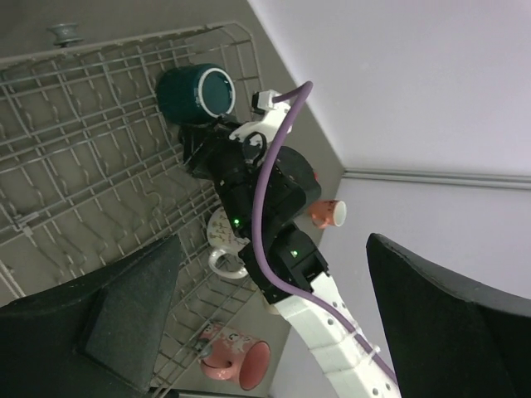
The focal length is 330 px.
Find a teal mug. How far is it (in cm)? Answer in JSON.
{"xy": [195, 94], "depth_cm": 44.5}
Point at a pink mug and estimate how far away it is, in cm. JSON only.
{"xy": [236, 358], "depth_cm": 55.3}
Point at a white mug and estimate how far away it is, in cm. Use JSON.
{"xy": [226, 236], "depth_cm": 57.0}
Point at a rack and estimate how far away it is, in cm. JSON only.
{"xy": [83, 149], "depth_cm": 41.8}
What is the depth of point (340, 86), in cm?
79.0
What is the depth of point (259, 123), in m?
0.384
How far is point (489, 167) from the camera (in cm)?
85.9
